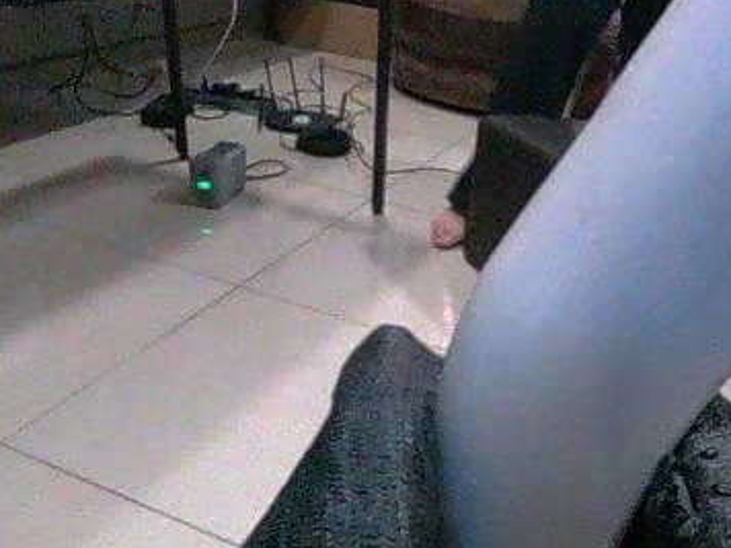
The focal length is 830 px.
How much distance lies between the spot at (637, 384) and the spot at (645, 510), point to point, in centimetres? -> 1.1 centimetres
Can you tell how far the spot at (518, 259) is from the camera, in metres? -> 0.073 metres
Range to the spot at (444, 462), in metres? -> 0.074 metres
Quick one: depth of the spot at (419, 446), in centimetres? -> 7.3 centimetres
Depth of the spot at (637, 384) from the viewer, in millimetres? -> 63 millimetres
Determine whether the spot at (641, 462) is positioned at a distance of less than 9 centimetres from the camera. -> Yes
